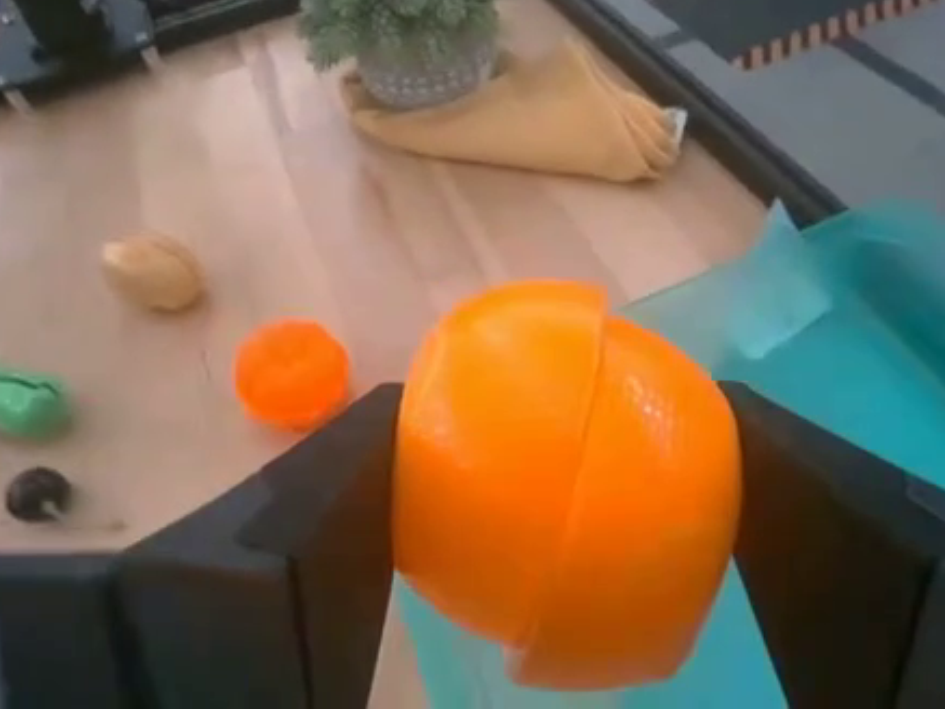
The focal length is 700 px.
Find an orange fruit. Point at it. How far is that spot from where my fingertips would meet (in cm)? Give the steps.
Where the fingertips would meet: at (552, 433), depth ≈ 10.9 cm
Orange fruit: at (565, 480), depth ≈ 8.3 cm
Ahead = object depth - fingertip depth = 8.3 - 10.9 = -2.6 cm
Right of the fingertips ≈ -0.1 cm
Down from the fingertips ≈ 0.1 cm
Straight-line distance = √(ahead² + right² + down²) = √((-2.6)² + (-0.1)² + 0.1²) = 2.6 cm
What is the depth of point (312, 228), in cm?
42.7
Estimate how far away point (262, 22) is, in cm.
59.3
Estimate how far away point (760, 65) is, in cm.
190.3
